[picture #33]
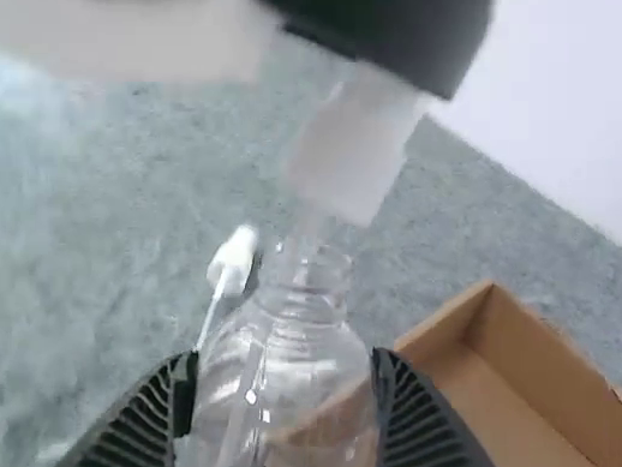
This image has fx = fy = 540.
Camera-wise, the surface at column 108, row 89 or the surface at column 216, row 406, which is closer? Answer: the surface at column 216, row 406
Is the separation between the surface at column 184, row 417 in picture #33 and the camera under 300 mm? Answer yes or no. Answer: yes
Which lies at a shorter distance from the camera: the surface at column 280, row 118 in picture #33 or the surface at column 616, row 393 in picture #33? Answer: the surface at column 616, row 393 in picture #33
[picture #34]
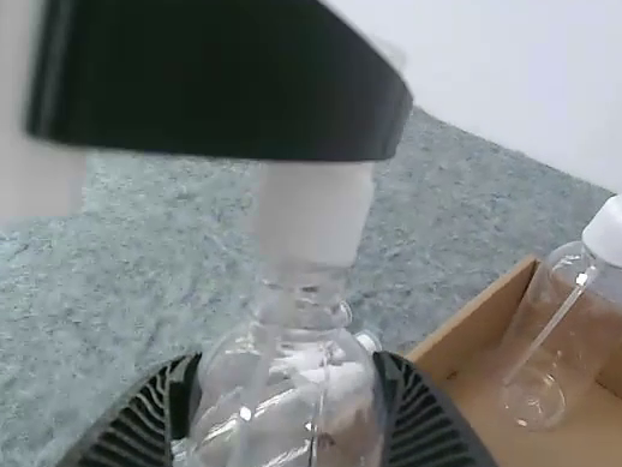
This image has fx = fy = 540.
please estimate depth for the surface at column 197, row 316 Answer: 319 mm
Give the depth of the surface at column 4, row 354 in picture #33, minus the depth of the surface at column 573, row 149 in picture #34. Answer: -203 mm
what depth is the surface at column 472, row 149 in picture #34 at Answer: 500 mm
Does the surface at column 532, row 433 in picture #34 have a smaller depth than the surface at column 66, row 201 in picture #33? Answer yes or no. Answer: yes
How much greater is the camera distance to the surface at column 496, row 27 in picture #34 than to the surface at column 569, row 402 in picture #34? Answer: 196 mm
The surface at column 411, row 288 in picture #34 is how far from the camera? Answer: 352 mm
